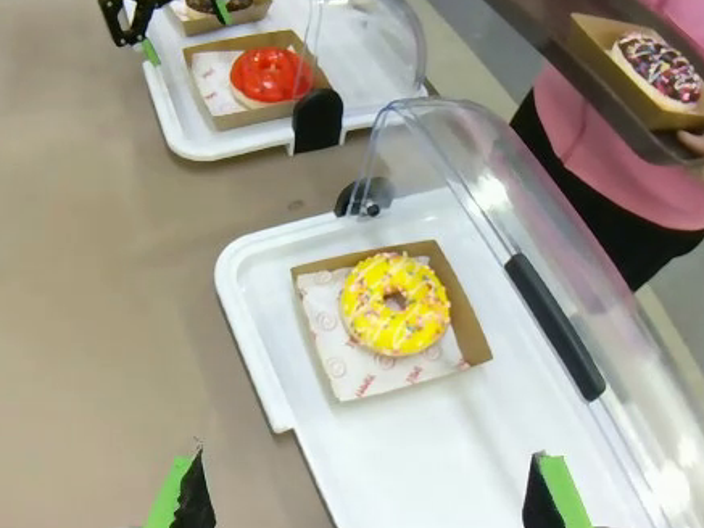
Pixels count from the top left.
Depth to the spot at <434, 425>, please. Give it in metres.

0.467 metres

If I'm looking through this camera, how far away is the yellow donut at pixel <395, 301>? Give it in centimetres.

49.4 centimetres

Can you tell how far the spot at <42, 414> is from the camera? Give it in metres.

0.423 metres

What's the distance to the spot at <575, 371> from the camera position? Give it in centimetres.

29.3 centimetres

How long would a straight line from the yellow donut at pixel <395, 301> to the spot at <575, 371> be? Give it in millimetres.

219 millimetres

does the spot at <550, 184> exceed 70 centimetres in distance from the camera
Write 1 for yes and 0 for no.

0

